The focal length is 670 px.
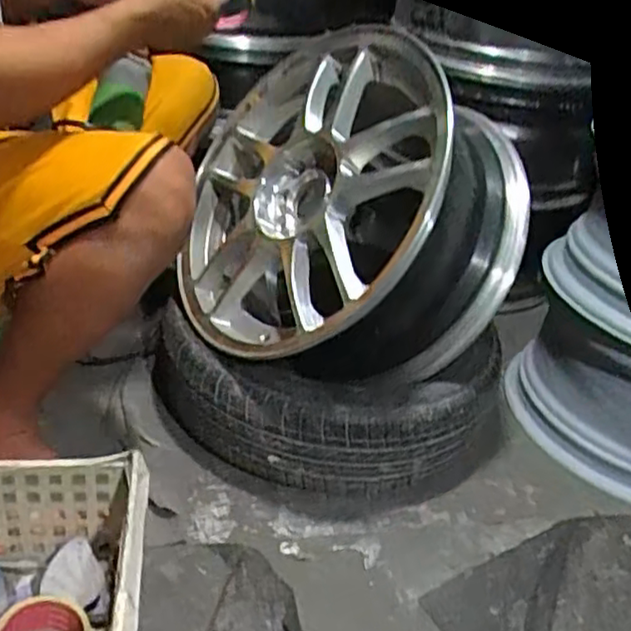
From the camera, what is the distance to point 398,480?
0.86 m

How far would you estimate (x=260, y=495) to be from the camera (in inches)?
34.21

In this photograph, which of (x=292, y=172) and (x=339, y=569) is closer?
(x=339, y=569)

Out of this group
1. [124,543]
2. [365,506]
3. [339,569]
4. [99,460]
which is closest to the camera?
[124,543]

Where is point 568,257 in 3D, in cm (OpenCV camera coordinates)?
(38.9, -8.9, 102.8)

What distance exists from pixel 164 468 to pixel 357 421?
274mm

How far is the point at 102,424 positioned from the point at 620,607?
736mm

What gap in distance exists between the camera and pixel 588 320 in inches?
37.37

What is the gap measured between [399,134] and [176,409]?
478 mm

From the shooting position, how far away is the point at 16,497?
2.356 ft

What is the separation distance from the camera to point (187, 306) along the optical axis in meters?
0.99

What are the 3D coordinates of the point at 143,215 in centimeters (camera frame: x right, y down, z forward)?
(-17.3, -10.1, 67.4)

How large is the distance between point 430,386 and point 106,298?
0.41m

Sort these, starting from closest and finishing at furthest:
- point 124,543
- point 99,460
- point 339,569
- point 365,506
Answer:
point 124,543 < point 99,460 < point 339,569 < point 365,506

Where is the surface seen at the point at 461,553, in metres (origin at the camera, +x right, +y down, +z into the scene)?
(0.181, 0.294, 0.828)

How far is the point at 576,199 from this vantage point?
1.27 m

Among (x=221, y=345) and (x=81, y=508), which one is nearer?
(x=81, y=508)

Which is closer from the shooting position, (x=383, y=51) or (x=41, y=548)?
(x=41, y=548)

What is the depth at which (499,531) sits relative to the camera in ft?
2.84

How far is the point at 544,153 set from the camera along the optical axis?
4.040ft

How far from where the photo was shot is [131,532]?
61.6cm

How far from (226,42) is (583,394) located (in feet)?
3.25

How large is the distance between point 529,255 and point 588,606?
73.9 cm
